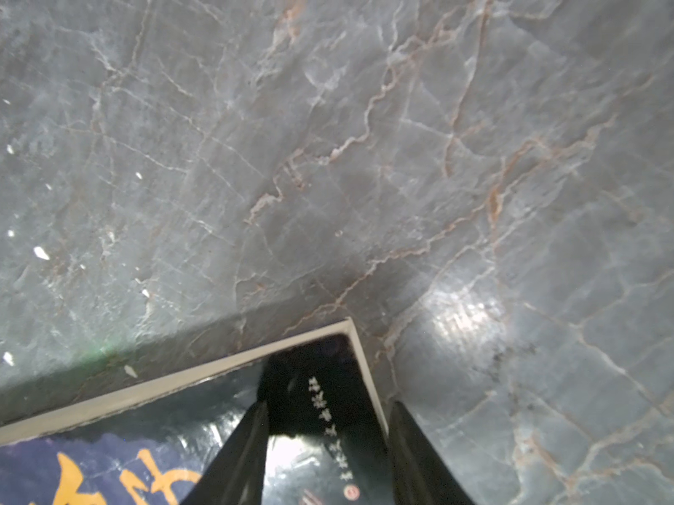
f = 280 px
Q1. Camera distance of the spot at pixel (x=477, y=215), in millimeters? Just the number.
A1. 97

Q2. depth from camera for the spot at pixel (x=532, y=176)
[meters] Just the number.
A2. 0.094

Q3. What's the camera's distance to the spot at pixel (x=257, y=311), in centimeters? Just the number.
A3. 11.0

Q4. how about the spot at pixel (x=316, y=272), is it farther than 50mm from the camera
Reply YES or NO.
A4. YES.

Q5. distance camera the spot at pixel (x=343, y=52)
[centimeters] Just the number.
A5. 9.4

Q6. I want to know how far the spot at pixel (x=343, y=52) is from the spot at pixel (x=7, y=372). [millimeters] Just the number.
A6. 193

